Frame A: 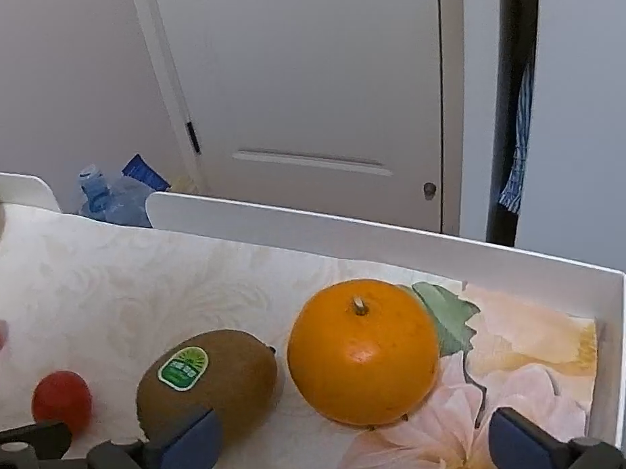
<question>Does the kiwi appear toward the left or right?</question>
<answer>left</answer>
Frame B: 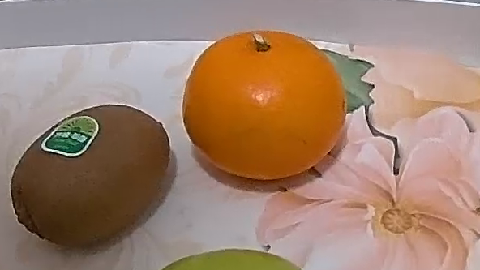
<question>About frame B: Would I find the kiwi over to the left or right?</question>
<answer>left</answer>
